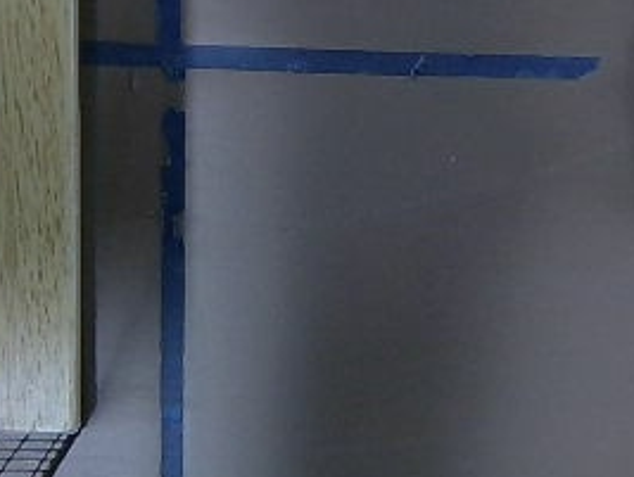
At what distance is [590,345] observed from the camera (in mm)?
494

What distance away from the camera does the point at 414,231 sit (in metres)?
0.486

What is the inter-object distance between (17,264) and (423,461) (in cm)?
19.7

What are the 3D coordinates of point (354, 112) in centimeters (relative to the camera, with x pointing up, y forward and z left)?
(5.5, 47.7, -1.7)

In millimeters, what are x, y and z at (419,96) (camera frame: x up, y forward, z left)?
(62, 477, -45)

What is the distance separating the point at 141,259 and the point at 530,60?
0.190 meters

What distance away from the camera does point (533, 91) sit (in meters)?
0.478

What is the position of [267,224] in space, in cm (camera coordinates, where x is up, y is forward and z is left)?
(0.6, 48.3, 2.1)

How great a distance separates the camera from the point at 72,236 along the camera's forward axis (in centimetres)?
46.9

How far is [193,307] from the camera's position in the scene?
488mm

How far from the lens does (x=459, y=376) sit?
495 millimetres

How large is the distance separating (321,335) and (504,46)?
0.496 ft

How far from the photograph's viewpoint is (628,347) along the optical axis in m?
0.495

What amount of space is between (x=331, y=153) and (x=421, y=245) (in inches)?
2.25

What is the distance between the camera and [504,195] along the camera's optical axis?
0.484 meters

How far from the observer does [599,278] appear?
490 mm

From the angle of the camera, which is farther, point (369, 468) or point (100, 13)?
point (369, 468)

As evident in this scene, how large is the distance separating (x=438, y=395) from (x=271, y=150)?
5.24 inches

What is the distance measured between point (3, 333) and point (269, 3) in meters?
0.178
